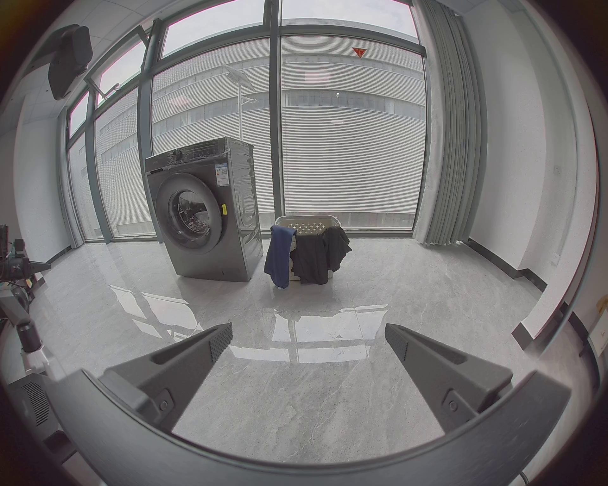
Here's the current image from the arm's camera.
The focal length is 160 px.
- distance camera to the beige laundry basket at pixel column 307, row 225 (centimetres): 111.5
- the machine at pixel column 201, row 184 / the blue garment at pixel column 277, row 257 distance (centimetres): 54.4
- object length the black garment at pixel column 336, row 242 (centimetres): 20.6
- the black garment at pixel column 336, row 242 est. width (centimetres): 12.7
